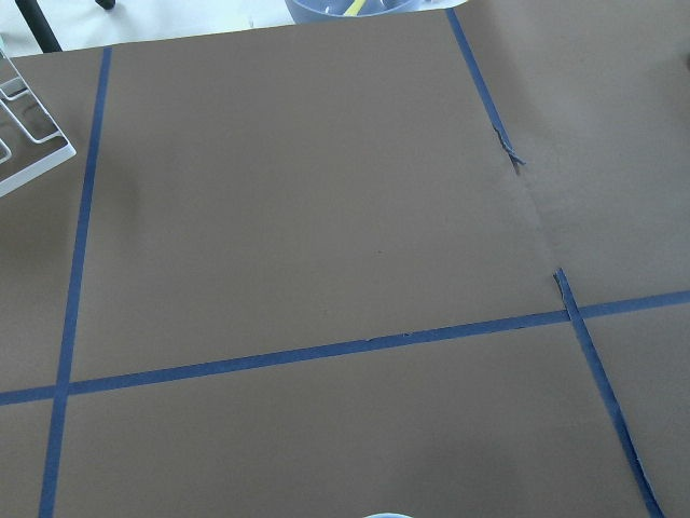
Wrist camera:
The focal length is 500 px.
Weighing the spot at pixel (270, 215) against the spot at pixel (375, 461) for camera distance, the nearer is the spot at pixel (375, 461).
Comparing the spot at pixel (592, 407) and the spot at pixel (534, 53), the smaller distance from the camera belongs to the spot at pixel (592, 407).
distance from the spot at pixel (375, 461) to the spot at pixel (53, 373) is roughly 25.3 centimeters
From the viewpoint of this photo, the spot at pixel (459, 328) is 39.5 centimeters away.
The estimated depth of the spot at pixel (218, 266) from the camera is 42.7 centimeters.
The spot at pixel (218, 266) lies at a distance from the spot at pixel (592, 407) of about 31.2 centimeters.
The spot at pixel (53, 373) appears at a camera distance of 38.3 centimeters.
